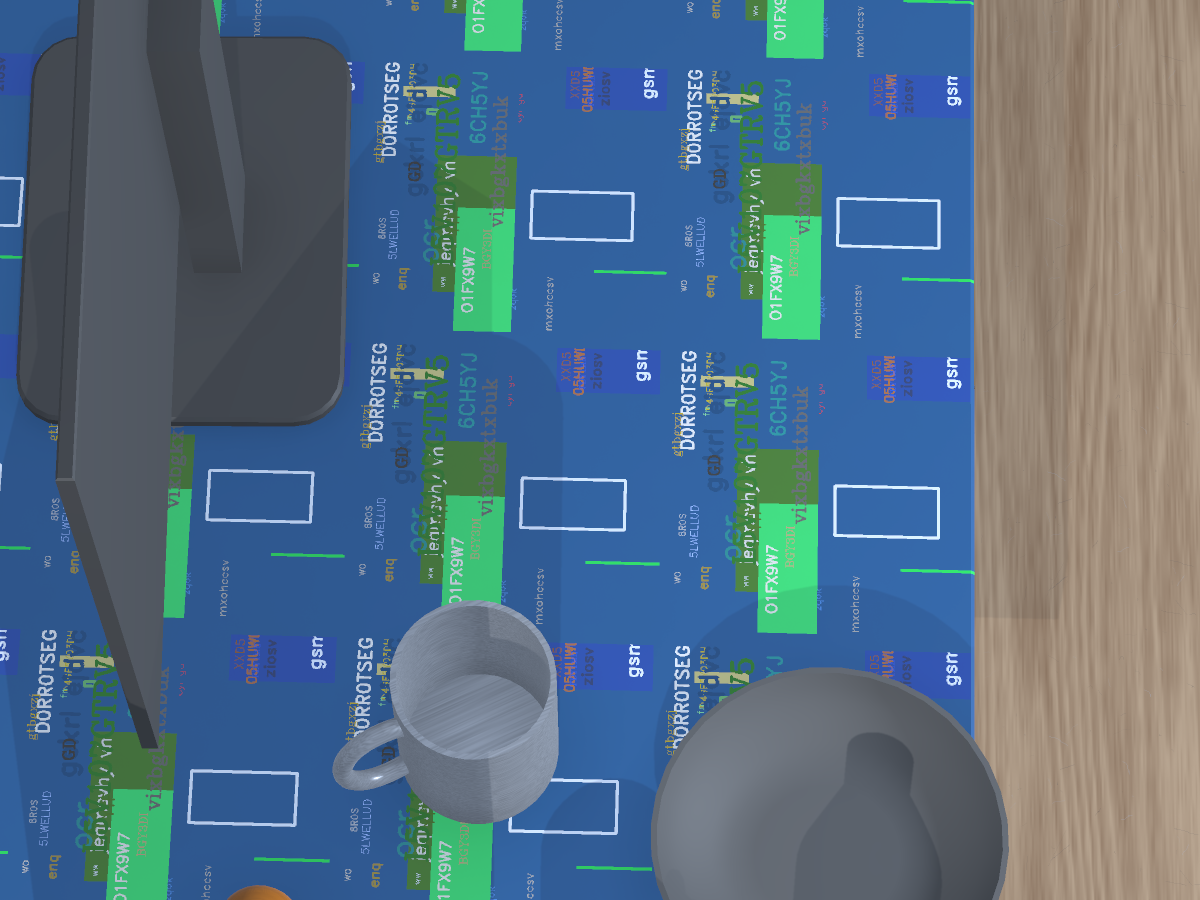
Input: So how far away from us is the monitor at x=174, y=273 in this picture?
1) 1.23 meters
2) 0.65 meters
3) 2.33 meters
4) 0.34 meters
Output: 3
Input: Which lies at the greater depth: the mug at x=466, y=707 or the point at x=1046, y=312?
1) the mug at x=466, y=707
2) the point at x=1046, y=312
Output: 2
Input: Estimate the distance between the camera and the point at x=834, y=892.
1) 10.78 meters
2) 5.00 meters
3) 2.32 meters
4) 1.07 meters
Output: 3
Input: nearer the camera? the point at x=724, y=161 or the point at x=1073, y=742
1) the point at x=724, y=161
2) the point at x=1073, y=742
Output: 1
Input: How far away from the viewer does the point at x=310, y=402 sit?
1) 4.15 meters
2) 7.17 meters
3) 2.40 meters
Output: 3
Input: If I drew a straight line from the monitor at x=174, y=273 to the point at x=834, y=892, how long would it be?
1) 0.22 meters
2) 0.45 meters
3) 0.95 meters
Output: 2
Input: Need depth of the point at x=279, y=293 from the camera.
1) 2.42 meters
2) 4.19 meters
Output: 1
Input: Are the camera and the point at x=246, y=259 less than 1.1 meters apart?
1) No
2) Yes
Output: 1
